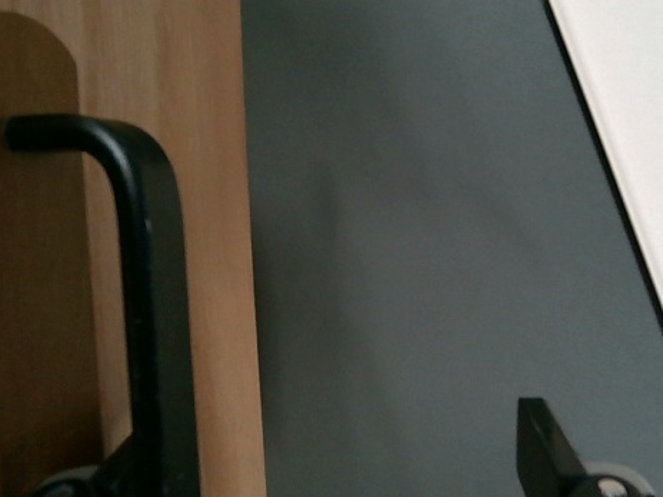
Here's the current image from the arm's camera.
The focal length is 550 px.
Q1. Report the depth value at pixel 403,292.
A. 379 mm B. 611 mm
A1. A

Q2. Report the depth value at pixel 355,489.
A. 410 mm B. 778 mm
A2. A

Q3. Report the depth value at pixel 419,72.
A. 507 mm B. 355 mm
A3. B

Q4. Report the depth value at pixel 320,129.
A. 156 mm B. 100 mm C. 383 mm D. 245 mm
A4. C

